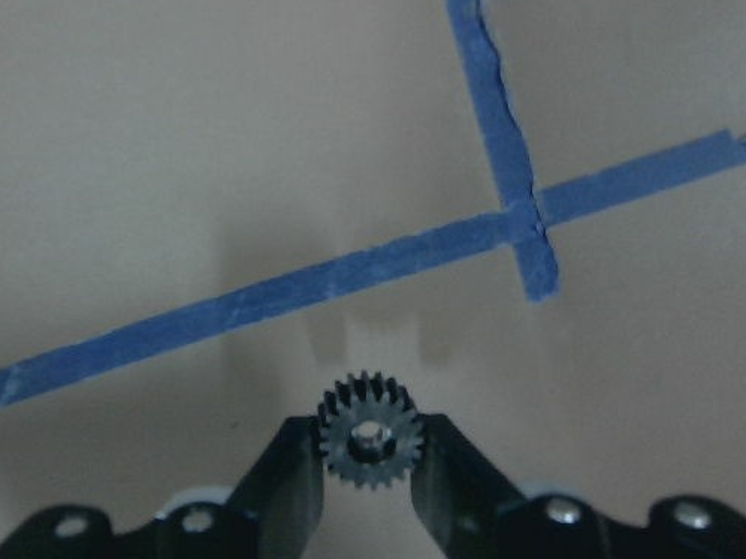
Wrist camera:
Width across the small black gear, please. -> 2.1 centimeters
